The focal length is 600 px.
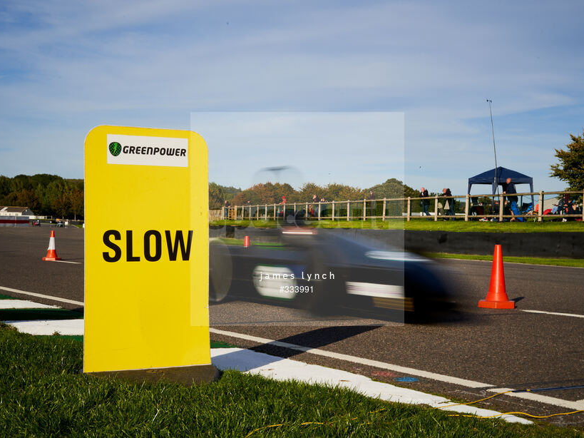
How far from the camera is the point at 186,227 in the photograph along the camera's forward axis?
173 inches

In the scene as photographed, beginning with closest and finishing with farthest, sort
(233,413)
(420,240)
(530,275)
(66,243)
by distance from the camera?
1. (233,413)
2. (530,275)
3. (420,240)
4. (66,243)

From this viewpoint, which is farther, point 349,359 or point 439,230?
point 439,230

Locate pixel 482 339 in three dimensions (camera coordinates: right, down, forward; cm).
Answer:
(205, 130, 642)

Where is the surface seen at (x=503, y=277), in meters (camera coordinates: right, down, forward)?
(3.10, 0.85, 8.74)

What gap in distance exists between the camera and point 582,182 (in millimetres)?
54078

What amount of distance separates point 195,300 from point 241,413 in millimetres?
1126

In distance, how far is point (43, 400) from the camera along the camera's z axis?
147 inches

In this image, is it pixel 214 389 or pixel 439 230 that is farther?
pixel 439 230

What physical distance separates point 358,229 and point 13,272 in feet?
28.8

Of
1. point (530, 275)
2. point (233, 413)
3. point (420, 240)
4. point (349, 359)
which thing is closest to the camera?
point (233, 413)

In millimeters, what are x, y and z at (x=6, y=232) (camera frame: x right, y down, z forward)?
(-22280, 1029, 46764)

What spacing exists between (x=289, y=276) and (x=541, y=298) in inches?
184

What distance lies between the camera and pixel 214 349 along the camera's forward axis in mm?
5671

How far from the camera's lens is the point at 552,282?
12148 mm

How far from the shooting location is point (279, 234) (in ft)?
23.9

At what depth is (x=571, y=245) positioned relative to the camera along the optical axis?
16883 millimetres

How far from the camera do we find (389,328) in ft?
22.8

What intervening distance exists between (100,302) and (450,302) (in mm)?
6143

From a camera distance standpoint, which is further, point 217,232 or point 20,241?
point 20,241

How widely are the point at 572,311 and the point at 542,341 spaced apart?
8.01ft

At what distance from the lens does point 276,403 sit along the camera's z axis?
3737 mm

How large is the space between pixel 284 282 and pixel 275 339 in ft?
5.17
